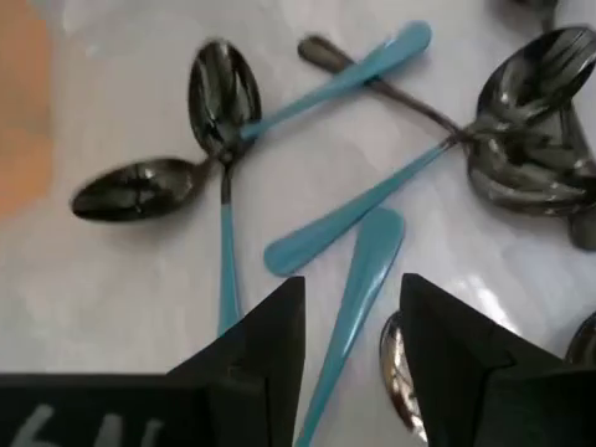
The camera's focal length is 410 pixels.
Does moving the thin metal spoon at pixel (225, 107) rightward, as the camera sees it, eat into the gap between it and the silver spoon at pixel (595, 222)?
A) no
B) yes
B

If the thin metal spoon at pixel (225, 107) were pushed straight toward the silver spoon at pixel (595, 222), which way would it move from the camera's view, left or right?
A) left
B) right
B

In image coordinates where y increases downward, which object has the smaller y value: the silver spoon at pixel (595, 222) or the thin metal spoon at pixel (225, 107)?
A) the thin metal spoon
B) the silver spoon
A

